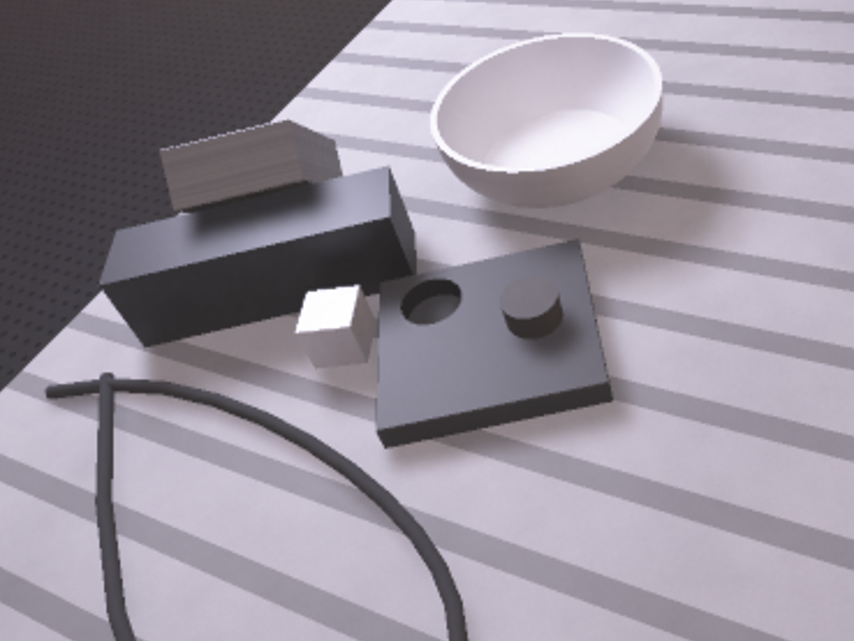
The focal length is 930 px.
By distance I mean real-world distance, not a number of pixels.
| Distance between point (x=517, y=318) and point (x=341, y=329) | 0.079 m |
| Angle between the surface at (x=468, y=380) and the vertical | 90 degrees |
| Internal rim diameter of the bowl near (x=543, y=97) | 0.111 m |
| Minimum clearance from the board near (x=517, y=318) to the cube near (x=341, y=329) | 0.005 m |
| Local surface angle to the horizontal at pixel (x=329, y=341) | 89 degrees |
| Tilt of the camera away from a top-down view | 46 degrees |
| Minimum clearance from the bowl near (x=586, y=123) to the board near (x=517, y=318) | 0.022 m |
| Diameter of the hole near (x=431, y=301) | 0.029 m |
